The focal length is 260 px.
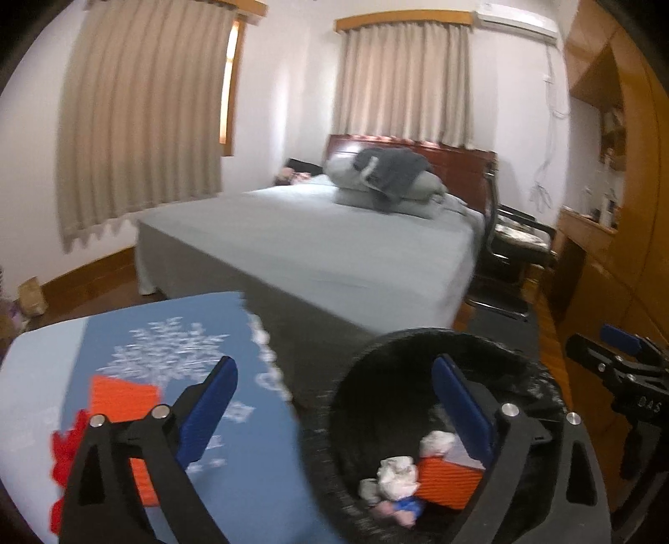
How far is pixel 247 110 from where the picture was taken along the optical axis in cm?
206.4

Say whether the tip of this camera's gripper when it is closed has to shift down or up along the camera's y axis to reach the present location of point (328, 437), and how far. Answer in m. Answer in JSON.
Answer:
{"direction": "down", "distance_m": 0.108}

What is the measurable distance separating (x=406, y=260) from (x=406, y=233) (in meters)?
0.34

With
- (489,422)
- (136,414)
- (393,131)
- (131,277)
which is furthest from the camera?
(393,131)

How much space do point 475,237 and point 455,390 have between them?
5.557 ft

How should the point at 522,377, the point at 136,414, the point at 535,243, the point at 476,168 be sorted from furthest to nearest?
1. the point at 476,168
2. the point at 535,243
3. the point at 522,377
4. the point at 136,414

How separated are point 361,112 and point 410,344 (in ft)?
8.61

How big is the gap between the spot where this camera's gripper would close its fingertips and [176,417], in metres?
0.08

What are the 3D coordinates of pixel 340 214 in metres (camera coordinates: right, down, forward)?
(0.032, -0.369, 1.310)

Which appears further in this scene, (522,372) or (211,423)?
(522,372)

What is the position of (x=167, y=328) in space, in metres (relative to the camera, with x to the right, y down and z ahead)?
(-0.268, 0.069, 0.343)

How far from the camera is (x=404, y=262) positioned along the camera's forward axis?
747 millimetres

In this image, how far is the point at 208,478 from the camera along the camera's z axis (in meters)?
0.17

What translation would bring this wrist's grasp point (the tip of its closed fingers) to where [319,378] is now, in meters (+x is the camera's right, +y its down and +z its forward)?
(-0.040, 0.214, 0.522)

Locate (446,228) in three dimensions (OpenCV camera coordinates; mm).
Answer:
(600, -306, 1256)

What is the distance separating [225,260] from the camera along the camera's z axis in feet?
2.50

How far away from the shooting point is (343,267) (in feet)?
2.24

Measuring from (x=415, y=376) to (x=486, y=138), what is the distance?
2.35 m

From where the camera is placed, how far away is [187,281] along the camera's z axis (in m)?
0.97

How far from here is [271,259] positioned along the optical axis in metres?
0.73

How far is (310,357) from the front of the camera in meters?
0.64

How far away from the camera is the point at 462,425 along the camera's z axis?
0.247 ft

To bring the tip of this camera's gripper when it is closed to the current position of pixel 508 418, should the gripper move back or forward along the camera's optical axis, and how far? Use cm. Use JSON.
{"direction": "back", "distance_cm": 7.2}

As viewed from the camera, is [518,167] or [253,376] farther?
[518,167]

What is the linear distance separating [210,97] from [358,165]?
5.084ft

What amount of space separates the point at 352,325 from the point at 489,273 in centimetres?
170.3

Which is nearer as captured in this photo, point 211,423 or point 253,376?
point 211,423
